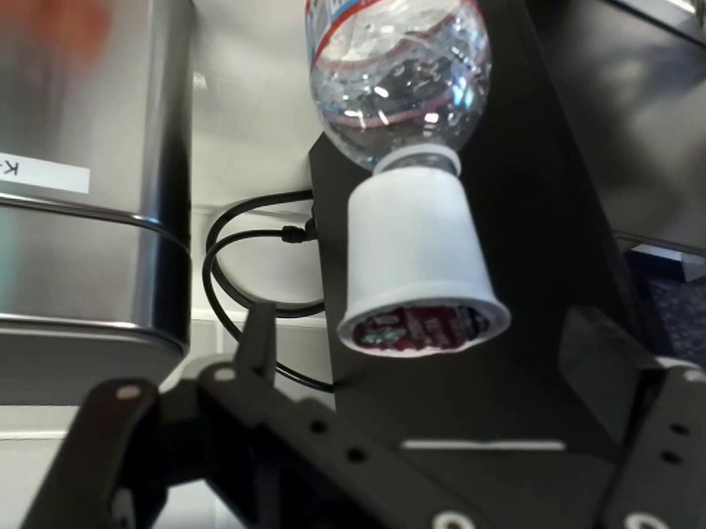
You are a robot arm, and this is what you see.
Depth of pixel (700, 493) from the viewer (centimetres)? 8
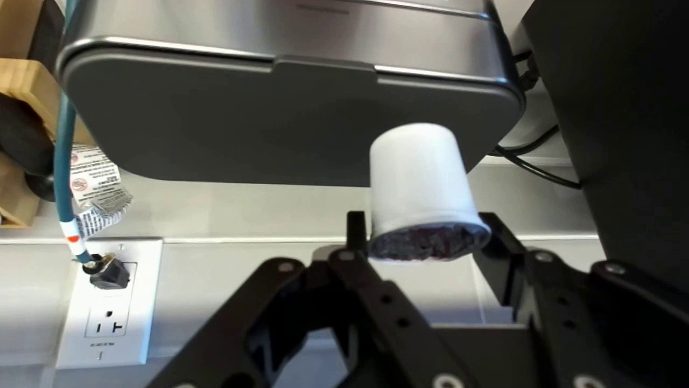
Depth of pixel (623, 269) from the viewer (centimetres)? 12
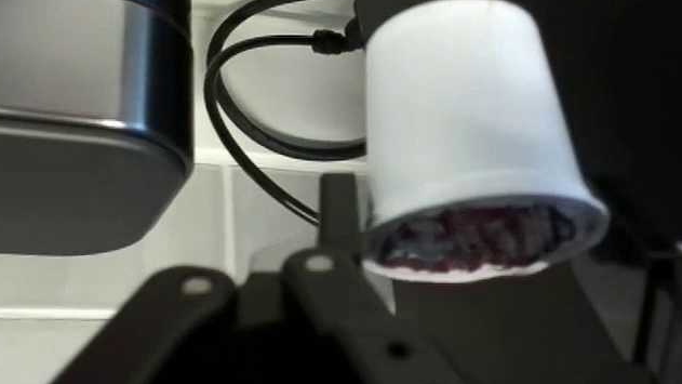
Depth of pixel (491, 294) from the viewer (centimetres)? 29
